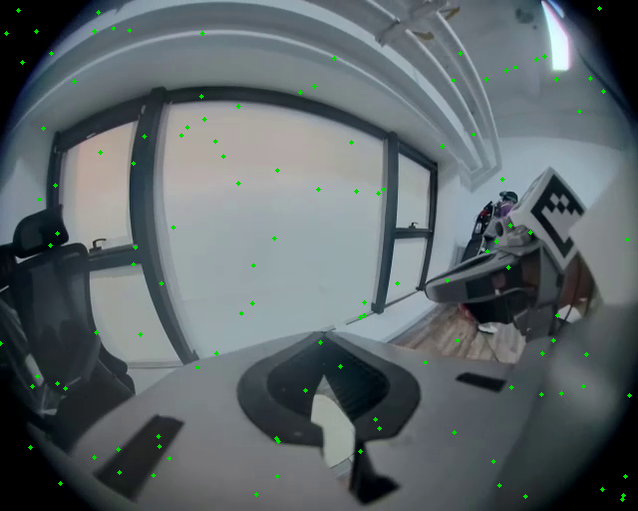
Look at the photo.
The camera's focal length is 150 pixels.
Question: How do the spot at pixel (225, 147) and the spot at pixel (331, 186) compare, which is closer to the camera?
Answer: The spot at pixel (225, 147)

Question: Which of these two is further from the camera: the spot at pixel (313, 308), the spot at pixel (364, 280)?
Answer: The spot at pixel (364, 280)

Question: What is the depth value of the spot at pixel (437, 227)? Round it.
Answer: About 67 inches

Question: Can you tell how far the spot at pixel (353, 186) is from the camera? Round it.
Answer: About 43 inches

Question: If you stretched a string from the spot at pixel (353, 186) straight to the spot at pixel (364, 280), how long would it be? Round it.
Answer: About 33 inches

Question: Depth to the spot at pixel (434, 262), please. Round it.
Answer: About 70 inches

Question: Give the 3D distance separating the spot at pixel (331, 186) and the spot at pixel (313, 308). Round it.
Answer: About 37 inches

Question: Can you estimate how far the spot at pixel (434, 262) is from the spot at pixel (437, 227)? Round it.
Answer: About 19 inches

